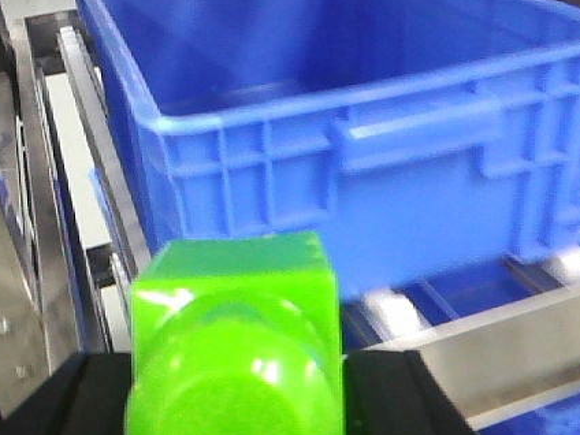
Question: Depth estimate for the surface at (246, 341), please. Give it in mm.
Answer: ~89 mm.

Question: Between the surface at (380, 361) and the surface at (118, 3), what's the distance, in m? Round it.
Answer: ~0.66 m.

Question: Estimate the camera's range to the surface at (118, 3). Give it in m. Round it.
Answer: ~0.69 m.

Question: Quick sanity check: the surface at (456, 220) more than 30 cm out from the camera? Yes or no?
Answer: Yes.

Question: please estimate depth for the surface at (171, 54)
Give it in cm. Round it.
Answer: ~73 cm.

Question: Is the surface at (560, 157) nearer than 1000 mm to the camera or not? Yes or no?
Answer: Yes.

